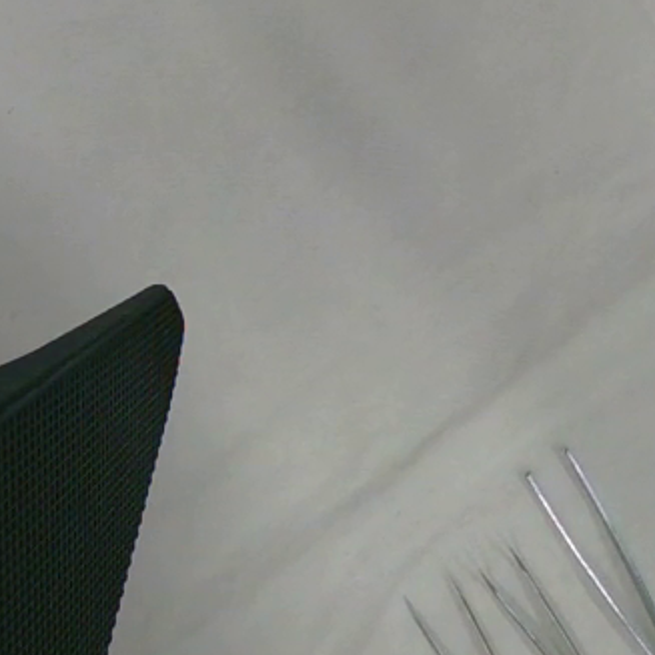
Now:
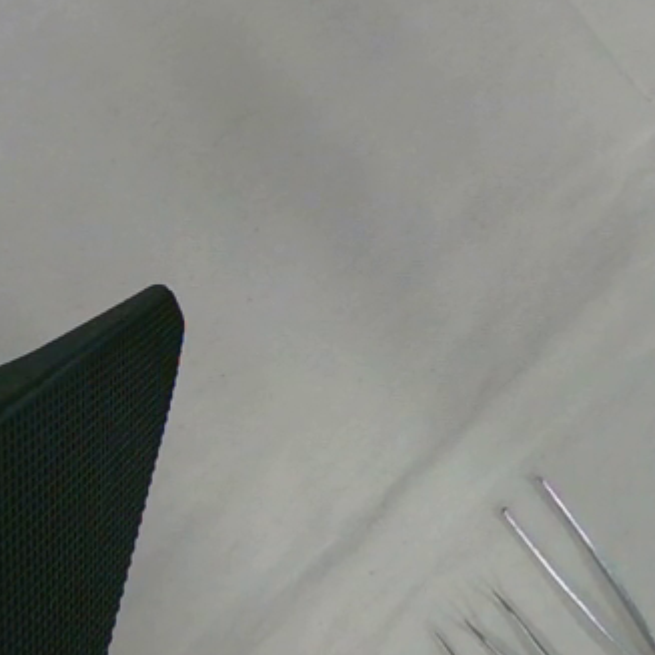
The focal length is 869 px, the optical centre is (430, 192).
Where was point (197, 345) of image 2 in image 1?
[262, 282]
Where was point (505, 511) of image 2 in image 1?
[529, 476]
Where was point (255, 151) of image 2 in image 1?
[335, 111]
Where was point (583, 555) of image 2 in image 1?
[599, 528]
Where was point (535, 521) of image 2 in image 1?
[557, 489]
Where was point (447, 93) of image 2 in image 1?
[517, 78]
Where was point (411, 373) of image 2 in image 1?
[455, 334]
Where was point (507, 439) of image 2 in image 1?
[538, 408]
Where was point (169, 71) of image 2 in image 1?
[265, 30]
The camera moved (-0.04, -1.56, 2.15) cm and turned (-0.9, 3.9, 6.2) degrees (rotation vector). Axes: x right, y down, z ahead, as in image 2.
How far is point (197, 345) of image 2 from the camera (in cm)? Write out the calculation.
Same point in image 1: (262, 282)
Lens distortion: small
Corrected for the turn = (262, 282) rotated by (0.9, -3.9, -6.2) degrees = (210, 291)
Parallax in y = 291 - 345 = -54 px
Pixels from centre = 291 - 192 = 99 px
Depth = (focal length · move down - pixels from centre · move ahead) / parallax = (869 · (-1.56) - 99 · 2.15) / (-54) = (-1355.64 - 212.85) / (-54) = -1568.49 / (-54) = 29.0 cm
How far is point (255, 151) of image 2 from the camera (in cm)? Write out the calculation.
Same point in image 1: (335, 111)
Lens distortion: small
Corrected for the turn = (335, 111) rotated by (0.9, -3.9, -6.2) degrees = (265, 110)
Parallax in y = 110 - 151 = -41 px
Pixels from centre = 110 - 192 = -82 px
Depth = (focal length · move down - pixels from centre · move ahead) / parallax = (869 · (-1.56) - (-82) · 2.15) / (-41) = (-1355.64 - (-176.3)) / (-41) = -1179.34 / (-41) = 28.8 cm
